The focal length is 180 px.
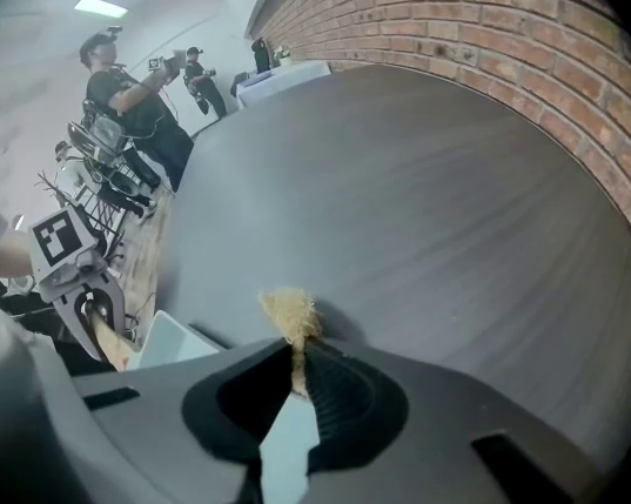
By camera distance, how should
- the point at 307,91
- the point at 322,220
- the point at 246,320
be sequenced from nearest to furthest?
the point at 246,320
the point at 322,220
the point at 307,91

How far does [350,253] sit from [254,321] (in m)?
0.110

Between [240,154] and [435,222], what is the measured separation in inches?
14.11

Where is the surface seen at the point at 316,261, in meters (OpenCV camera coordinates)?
(0.001, 0.009, 0.167)

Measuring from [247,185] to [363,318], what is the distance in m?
0.246

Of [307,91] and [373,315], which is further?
[307,91]

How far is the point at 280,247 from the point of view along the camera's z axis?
18.5 centimetres

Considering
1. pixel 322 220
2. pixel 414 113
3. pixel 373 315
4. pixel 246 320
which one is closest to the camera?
pixel 373 315

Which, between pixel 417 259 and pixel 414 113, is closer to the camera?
pixel 417 259

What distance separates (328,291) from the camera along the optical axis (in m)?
0.152

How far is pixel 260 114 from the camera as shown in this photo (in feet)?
1.387

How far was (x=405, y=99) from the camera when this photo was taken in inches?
11.55

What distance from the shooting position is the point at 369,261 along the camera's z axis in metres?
0.156

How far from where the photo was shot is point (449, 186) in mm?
172

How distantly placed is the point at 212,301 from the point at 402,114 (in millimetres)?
421

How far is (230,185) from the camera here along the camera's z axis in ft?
0.882

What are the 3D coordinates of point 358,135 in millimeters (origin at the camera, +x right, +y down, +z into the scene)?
(72, -184, 252)

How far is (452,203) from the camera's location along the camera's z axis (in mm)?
162

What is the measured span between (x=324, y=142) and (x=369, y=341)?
0.281 metres

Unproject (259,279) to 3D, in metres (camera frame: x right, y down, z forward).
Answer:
(-0.057, 0.028, 0.172)

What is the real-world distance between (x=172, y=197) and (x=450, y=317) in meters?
2.856

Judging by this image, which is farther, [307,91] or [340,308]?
[307,91]

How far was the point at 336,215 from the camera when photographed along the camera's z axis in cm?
18.7
